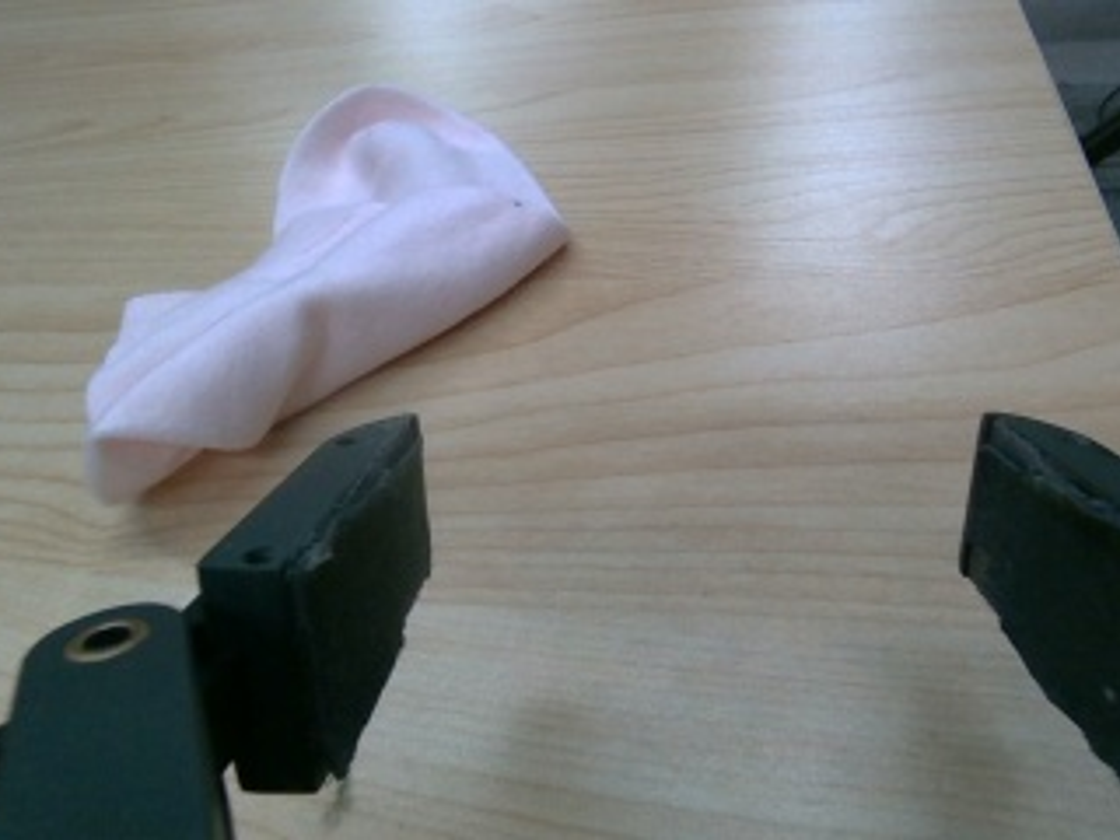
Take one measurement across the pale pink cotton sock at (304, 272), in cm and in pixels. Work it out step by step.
True size ~ 12.2 cm
Edge pixels: (87, 417), (498, 143)
Size in the image = sqrt((498 - 87)**2 + (417 - 143)**2) = 494 px
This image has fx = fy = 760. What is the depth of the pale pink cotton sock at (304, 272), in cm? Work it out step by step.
Distance = focal length * true size / size in the image = 760 * 12.2 / 494 = 18.8 cm
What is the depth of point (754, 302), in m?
0.171
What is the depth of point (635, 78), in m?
0.243
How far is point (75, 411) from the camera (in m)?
0.181
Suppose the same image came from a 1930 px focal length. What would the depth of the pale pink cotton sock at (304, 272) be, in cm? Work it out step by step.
Distance = focal length * true size / size in the image = 1930 * 12.2 / 494 = 47.7 cm
